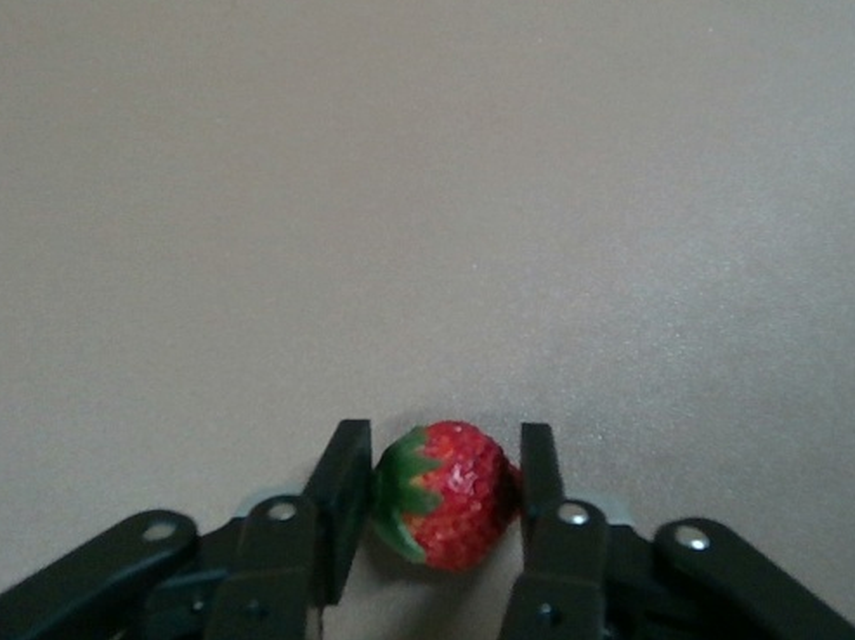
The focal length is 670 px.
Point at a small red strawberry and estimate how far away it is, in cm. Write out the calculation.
Location: (448, 484)
Edge pixels: (399, 551), (488, 436)
Size in pixels = √((488 - 399)² + (551 - 436)²) = 145 px
Real size ≈ 3.1 cm
Depth = focal length · real size / size in pixels = 670 · 3.1 / 145 = 14.3 cm
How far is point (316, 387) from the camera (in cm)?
17.5
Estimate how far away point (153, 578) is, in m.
0.101
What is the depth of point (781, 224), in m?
0.217
